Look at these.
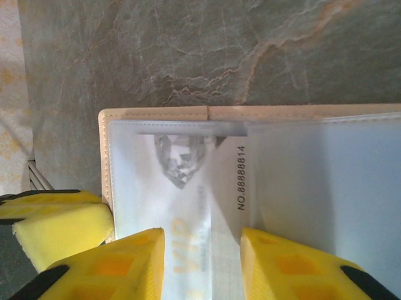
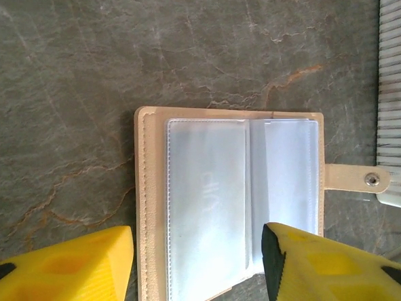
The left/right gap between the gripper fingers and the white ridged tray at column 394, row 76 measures 8 inches to the right.
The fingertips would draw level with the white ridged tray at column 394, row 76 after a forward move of 8 inches.
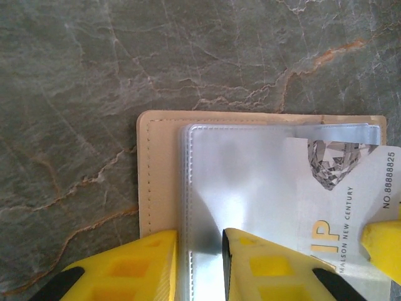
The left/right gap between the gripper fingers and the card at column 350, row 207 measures 3 inches to the right.
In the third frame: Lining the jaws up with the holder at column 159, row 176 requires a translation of 1 inch to the left and 1 inch up.
